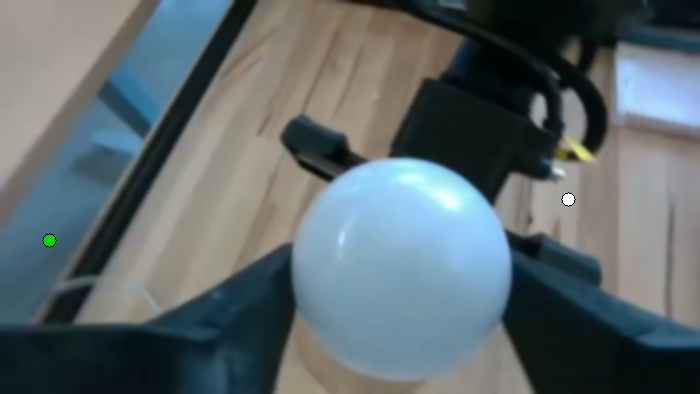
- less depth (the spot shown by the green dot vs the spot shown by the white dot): The spot shown by the white dot.
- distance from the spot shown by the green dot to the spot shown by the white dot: 54.3 inches.
